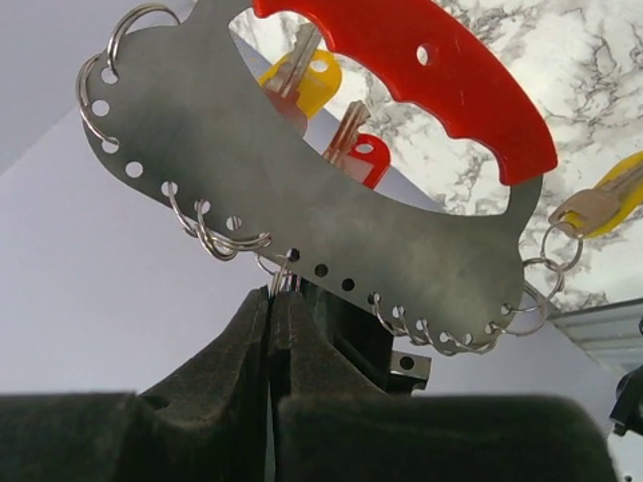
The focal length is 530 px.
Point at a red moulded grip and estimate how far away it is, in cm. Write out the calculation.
Pixel: (372, 19)
Edges: (382, 79), (434, 3)
Size in the image = sqrt((434 - 382)**2 + (79 - 3)**2) = 92 px
Physical size ~ 2.6 cm
Distance from the camera = focal length * physical size / size in the image = 530 * 2.6 / 92 = 15.0 cm
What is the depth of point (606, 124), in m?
0.419
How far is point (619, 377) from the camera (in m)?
0.740
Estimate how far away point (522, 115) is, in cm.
16.5
